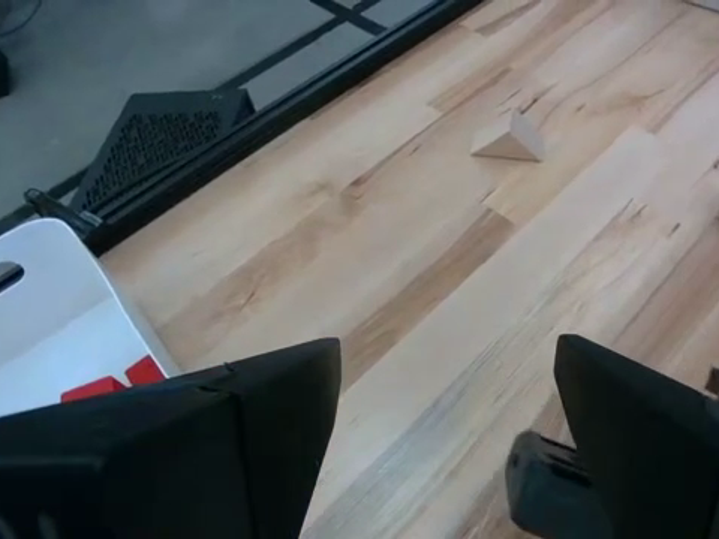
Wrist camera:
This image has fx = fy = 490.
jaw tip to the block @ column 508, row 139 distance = 310 mm
